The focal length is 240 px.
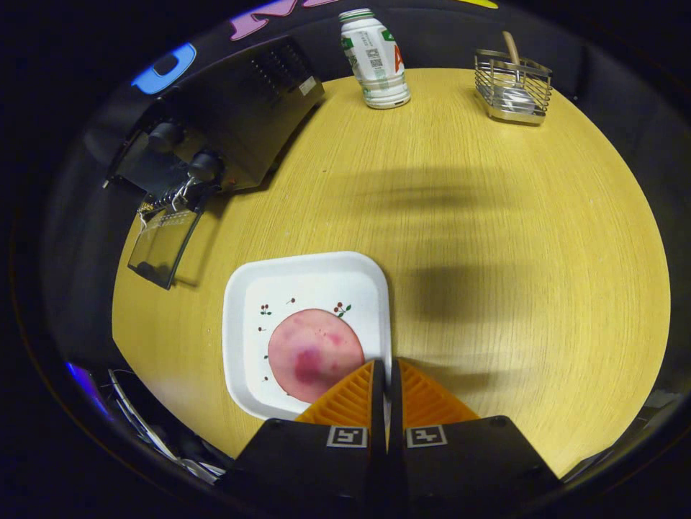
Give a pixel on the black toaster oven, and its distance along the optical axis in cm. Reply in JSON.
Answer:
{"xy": [240, 122], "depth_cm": 18.8}

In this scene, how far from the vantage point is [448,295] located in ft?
0.492

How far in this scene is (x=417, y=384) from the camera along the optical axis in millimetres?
106

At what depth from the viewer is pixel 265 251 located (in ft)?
0.756

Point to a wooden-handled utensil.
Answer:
(513, 49)

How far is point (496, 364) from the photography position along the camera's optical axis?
119mm

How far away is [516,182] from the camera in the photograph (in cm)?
15.8

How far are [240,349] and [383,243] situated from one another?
0.175 m

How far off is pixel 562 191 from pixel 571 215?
3.1 cm

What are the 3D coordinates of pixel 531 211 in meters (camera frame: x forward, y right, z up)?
(0.145, 0.148, 0.048)

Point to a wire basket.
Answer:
[514, 90]

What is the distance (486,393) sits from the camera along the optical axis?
0.371 feet

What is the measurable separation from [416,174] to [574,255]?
0.533 feet

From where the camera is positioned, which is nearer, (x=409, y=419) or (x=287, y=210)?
(x=409, y=419)

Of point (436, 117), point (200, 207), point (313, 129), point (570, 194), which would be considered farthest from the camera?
point (313, 129)

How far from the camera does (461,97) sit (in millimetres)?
227

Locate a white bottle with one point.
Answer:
[376,61]

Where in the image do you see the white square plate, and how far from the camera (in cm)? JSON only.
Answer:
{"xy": [251, 288], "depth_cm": 21.8}

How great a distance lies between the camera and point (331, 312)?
0.583ft

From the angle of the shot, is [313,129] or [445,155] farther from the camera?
[313,129]

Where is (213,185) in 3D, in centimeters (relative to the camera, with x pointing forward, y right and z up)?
(24.0, -16.4, 10.1)

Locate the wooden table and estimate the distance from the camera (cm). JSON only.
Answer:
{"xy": [499, 237], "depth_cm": 14.9}

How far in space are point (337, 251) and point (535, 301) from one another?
154 millimetres
